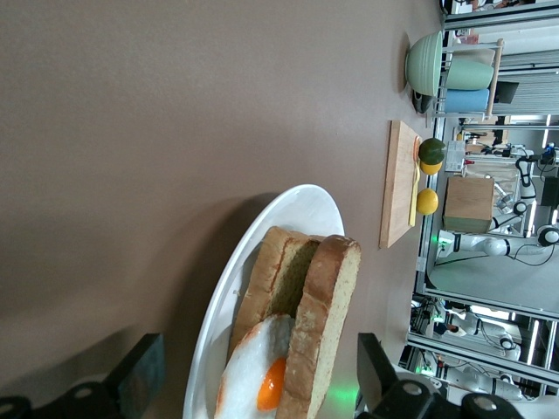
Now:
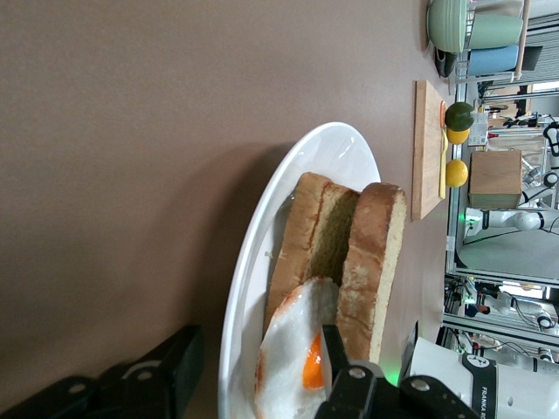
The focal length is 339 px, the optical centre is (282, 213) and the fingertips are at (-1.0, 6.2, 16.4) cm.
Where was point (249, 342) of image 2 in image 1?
[214, 365]
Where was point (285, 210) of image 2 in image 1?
[254, 254]
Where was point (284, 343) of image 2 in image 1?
[242, 372]
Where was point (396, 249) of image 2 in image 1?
[349, 289]
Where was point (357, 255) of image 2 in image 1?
[309, 301]
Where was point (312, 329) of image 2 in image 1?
[268, 359]
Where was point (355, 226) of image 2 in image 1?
[309, 277]
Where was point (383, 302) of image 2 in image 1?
[332, 337]
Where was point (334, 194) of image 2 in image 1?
[295, 246]
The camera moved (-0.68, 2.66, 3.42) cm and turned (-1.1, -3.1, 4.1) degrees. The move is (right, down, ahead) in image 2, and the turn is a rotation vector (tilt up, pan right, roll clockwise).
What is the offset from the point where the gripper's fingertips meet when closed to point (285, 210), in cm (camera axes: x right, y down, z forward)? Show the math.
Same point in image 1: (254, 254)
Lens distortion: small
Corrected for the turn = (254, 254) rotated by (1.1, 3.1, -4.1) degrees = (275, 249)
Disparity in y = 249 - 210 = 39 px
Pixels from centre = 249 - 213 = 36 px
Depth = (focal length · move down - pixels from centre · move ahead) / disparity = (339 · 2.66 - 36 · 3.42) / 39 = (901.74 - 123.12) / 39 = 778.62 / 39 = 20.0 cm
Right of the camera = (x - centre x) · depth / focal length = (285 - 282) · 20.0 / 339 = 0.2 cm
Down from the camera = (y - centre y) · depth / focal length = (210 - 213) · 20.0 / 339 = -0.2 cm
Offset = (right, down, depth) - fingertips = (0.2, -0.2, 20.0) - (-1.0, 6.2, 16.4) = (1.2, -6.4, 3.6) cm
Between the fingers? no
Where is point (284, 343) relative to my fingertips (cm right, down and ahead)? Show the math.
Same point in image 1: (242, 372)
Lens distortion: small
Corrected for the turn = (242, 372) rotated by (1.1, 3.1, -4.1) degrees = (272, 365)
Disparity in y = 365 - 343 = 22 px
Pixels from centre = 365 - 213 = 152 px
Depth = (focal length · move down - pixels from centre · move ahead) / disparity = (339 · 2.66 - 152 · 3.42) / 22 = (901.74 - 519.84) / 22 = 381.9 / 22 = 17.4 cm
Right of the camera = (x - centre x) · depth / focal length = (284 - 282) · 17.4 / 339 = 0.1 cm
Down from the camera = (y - centre y) · depth / focal length = (343 - 213) · 17.4 / 339 = 6.7 cm
Offset = (right, down, depth) - fingertips = (0.1, 6.7, 17.4) - (-1.0, 6.2, 16.4) = (1.1, 0.5, 1.0) cm
Between the fingers? maybe
